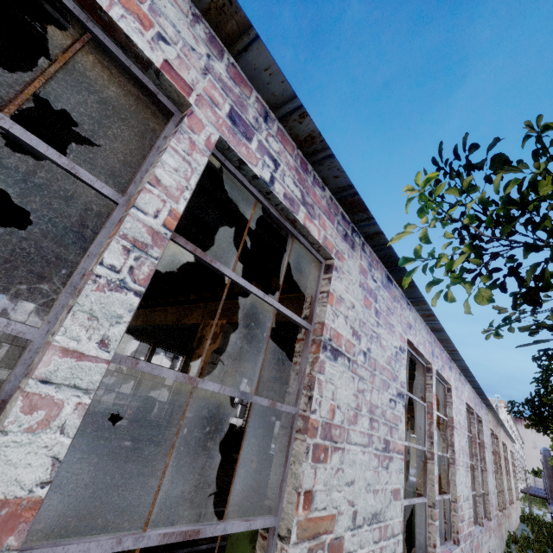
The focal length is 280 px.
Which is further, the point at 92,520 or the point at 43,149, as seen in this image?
the point at 92,520

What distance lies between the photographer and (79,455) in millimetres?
3332

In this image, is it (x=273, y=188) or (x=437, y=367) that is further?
(x=437, y=367)

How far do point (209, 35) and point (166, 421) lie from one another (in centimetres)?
1505

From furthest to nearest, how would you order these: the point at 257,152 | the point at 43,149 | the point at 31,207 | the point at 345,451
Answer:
the point at 31,207 → the point at 345,451 → the point at 257,152 → the point at 43,149

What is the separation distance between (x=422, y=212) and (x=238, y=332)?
4.30 m

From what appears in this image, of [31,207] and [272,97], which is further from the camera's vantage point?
[31,207]

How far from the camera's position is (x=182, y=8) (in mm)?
1856

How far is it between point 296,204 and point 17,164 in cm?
355

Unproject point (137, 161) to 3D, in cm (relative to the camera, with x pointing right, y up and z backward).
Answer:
(-144, 120, -287)

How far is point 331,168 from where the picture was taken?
2896 mm

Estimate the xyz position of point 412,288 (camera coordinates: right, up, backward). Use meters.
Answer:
(2.29, -0.20, -4.66)

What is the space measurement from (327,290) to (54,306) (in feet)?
7.46

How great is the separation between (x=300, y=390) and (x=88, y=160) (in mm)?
3289

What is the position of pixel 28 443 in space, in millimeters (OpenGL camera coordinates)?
(-929, -625, -1034)

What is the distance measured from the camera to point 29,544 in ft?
3.67

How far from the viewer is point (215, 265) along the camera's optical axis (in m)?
1.95

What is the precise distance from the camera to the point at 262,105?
2.40 metres

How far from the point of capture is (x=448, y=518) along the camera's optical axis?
5953 millimetres

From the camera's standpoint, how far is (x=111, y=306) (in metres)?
1.31

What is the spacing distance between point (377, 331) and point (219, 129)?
3084mm

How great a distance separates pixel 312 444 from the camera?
2.35 m

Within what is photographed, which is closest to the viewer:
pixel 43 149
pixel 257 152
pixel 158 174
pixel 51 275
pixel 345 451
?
pixel 43 149
